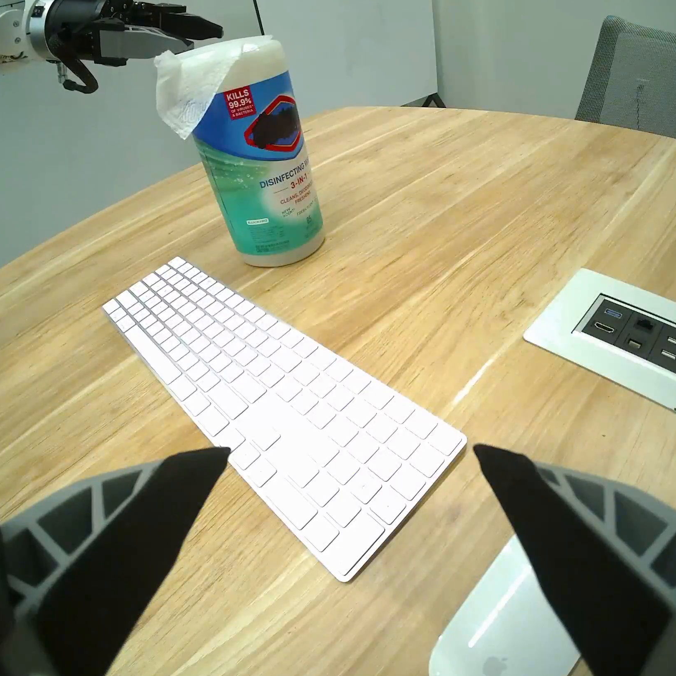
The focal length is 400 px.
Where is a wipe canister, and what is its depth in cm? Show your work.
Location: (247, 130)
Endpoints: (213, 44), (263, 265)
Size in the image = √((263 - 213)² + (265 - 44)²) = 227 px
True size ≈ 21.3 cm
Distance = focal length × true size / size in the image = 400 × 21.3 / 227 = 37.5 cm
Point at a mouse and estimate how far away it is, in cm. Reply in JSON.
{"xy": [505, 651], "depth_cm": 16.3}
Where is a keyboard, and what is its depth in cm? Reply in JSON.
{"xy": [335, 451], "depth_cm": 26.3}
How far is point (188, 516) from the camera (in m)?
0.094
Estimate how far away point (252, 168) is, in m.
0.371
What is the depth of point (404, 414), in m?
0.273
